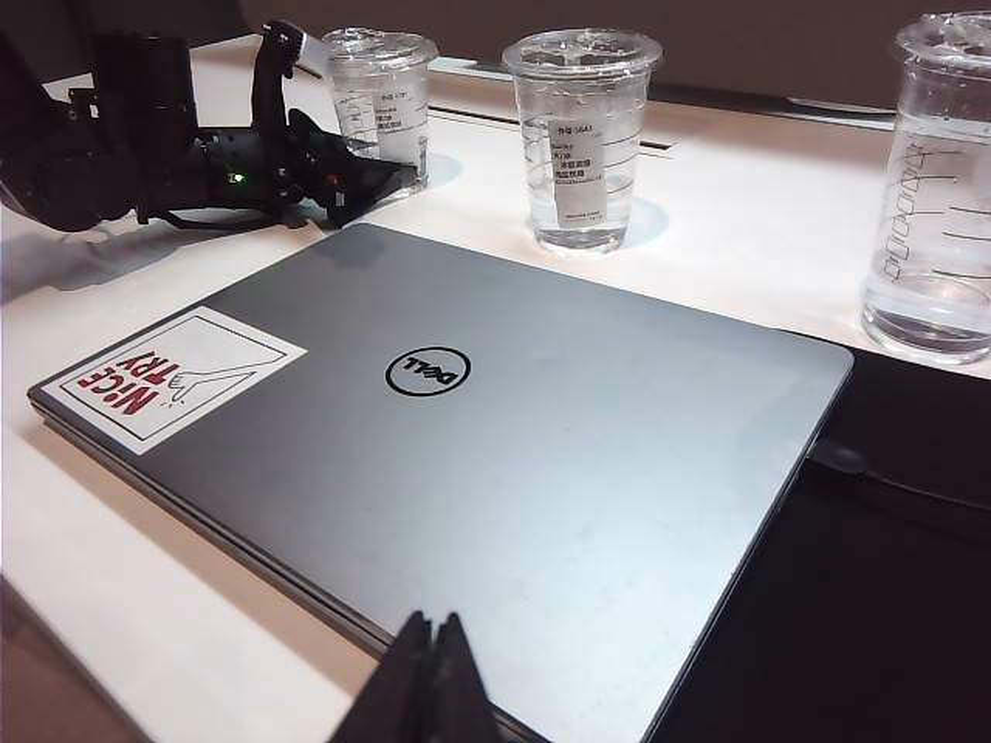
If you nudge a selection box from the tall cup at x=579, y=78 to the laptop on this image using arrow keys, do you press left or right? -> Left
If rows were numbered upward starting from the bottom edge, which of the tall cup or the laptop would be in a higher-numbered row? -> The tall cup
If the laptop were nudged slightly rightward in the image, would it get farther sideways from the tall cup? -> No
